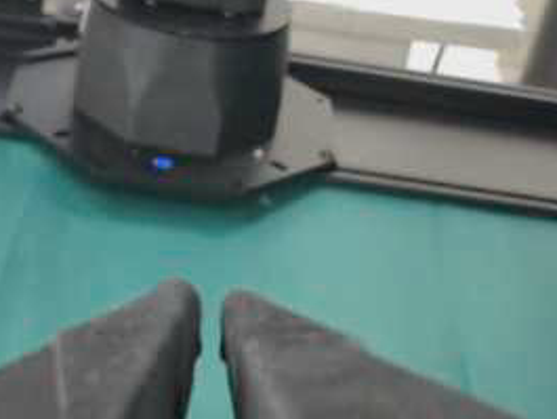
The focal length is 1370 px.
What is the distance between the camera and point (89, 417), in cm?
10.4 centimeters.
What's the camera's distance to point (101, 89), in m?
That's 0.827 meters.
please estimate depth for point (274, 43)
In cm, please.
Around 82.8 centimeters.
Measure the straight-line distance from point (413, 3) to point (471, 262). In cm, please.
Just about 79.9 centimeters.
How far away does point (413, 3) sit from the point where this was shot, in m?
Roughly 1.553 meters.
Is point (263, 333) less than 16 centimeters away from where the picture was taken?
Yes.
